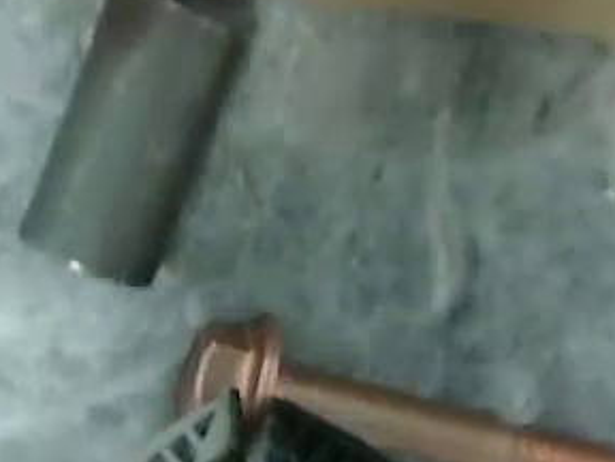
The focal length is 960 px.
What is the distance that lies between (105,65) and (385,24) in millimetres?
43

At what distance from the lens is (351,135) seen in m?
0.15

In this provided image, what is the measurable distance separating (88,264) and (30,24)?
1.42 inches

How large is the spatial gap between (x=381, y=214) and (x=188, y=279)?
0.03 metres

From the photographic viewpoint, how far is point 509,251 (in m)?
0.15

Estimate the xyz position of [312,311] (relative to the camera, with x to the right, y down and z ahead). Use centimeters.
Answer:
(0.1, 1.3, 15.0)

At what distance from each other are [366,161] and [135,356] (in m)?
0.05

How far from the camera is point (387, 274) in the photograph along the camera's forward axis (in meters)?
0.15

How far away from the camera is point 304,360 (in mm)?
150

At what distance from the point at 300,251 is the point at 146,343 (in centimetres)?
2.7

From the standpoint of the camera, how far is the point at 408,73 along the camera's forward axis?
0.15 meters

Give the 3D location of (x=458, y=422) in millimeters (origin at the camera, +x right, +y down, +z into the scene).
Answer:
(24, 30, 148)

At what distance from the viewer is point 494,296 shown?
15.3 cm

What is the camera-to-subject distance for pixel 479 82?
0.15m

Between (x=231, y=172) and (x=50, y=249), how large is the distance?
3.0 centimetres

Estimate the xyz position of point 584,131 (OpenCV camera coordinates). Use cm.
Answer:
(4.4, -1.6, 15.3)

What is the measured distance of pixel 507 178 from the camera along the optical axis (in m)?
0.15

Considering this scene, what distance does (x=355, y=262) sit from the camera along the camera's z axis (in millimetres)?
151
